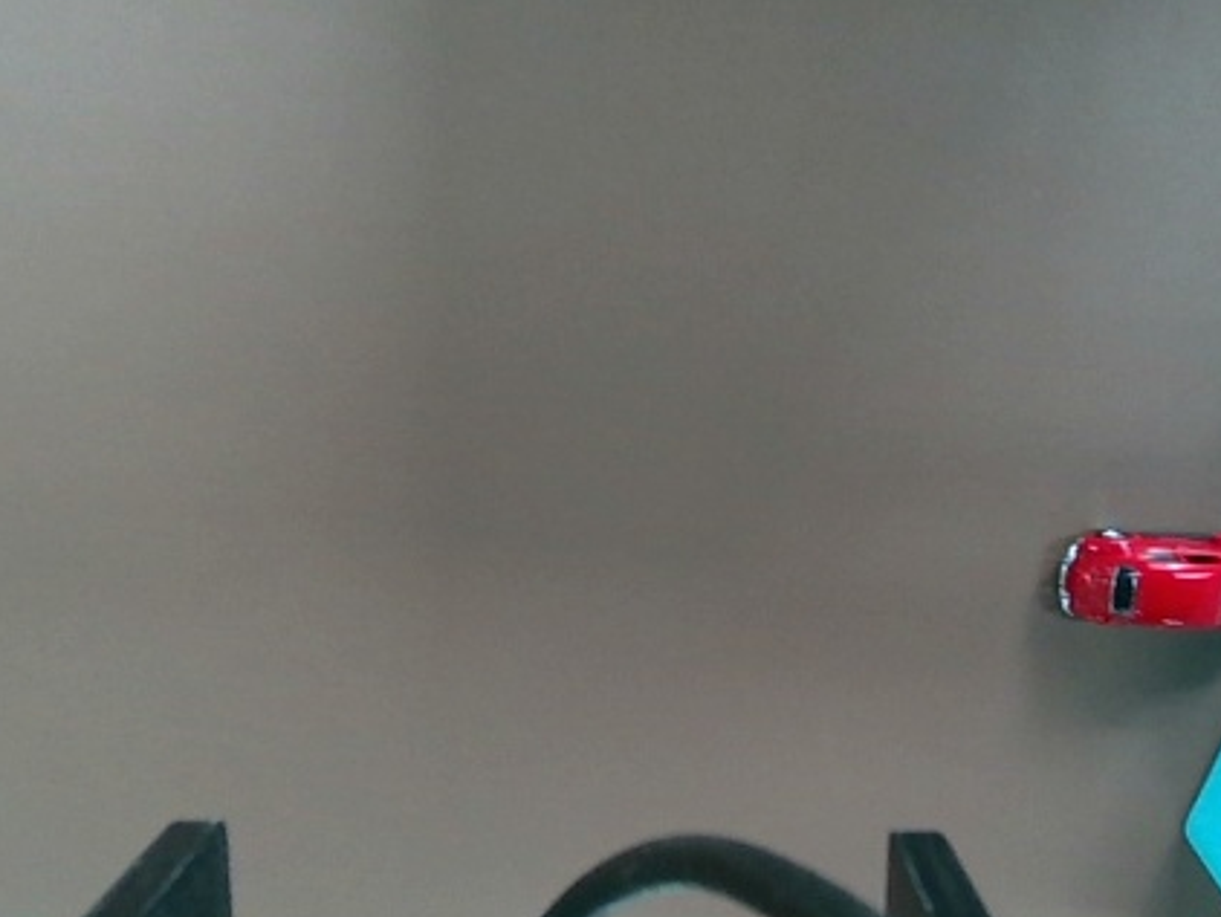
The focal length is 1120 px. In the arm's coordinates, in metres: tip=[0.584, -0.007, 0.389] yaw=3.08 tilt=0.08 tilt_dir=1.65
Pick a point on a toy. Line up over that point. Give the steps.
Toy: pixel (1118, 577)
Where the gripper would land: (601, 420)
Gap right in the image ≈ 0.242 m
Gap up in the image ≈ -0.073 m
Image right, in the arm's axes = (cos(yaw), sin(yaw)) = (cos(3.08), sin(3.08)) = (-0.998, 0.062)
Image up, in the arm's axes = (-sin(yaw), cos(yaw)) = (-0.062, -0.998)
Move = gap right · image right + gap up · image up = 0.242 · (-0.998, 0.062) + (-0.073) · (-0.062, -0.998) = (-0.237, 0.088) m
New position = tip + move = (0.584, -0.007) + (-0.237, 0.088) = (0.347, 0.081) m
Length of the move = √((-0.237)² + 0.088²) = 0.253 m
Already lined up (within 0.02 m)? 0.253 ≥ 0.02, so no
